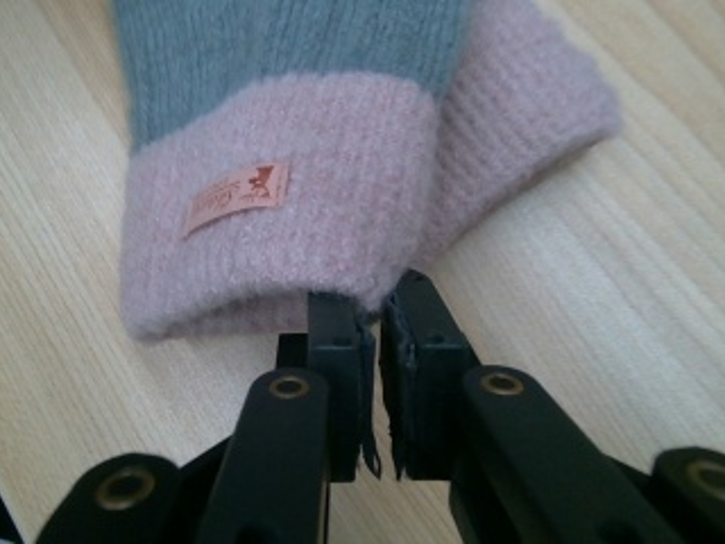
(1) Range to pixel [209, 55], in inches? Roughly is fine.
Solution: 5
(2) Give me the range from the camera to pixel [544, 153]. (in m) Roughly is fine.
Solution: 0.13
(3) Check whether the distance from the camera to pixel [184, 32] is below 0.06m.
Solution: No.
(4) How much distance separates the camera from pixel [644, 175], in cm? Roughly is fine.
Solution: 14
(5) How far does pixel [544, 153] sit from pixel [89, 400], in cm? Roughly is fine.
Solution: 14
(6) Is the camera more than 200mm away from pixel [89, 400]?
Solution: No.
